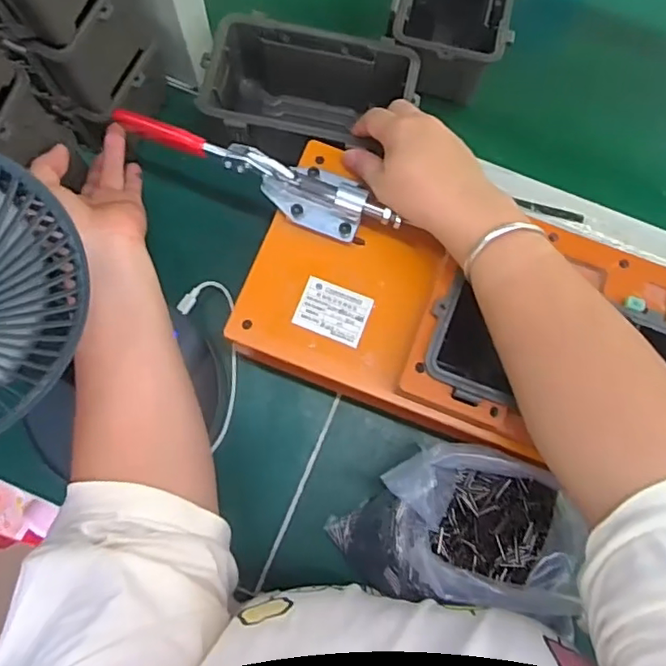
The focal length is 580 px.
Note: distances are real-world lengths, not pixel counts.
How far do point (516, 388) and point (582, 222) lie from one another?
256 mm

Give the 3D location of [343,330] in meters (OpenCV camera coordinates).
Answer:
(0.008, -0.002, 0.441)

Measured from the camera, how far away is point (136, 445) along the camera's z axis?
0.39 meters

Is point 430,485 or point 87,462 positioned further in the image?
point 430,485

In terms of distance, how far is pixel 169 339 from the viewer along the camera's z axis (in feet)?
1.38

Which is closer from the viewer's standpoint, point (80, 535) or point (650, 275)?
point (80, 535)

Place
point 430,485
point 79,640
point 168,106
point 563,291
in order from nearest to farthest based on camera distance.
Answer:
point 79,640
point 563,291
point 430,485
point 168,106

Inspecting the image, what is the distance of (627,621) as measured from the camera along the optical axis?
0.30 metres

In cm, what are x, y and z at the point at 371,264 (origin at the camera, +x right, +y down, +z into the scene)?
(3.1, -5.4, 45.7)

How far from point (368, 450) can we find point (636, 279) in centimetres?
25.2

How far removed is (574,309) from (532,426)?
8.2 cm

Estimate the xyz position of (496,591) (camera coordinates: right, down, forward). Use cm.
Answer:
(11.5, 18.2, 40.5)

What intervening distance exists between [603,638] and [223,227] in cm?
43.7

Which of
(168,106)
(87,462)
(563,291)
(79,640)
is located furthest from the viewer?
(168,106)

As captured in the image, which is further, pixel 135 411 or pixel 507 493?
pixel 507 493

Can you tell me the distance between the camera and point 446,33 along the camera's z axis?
0.63 meters

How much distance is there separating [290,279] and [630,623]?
1.021 feet

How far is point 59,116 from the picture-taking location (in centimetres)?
47.4

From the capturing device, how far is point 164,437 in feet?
1.30

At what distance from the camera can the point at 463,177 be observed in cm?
38.6

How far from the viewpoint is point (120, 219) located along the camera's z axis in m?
0.42

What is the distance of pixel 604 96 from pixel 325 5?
778 mm

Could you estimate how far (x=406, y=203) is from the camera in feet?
1.34
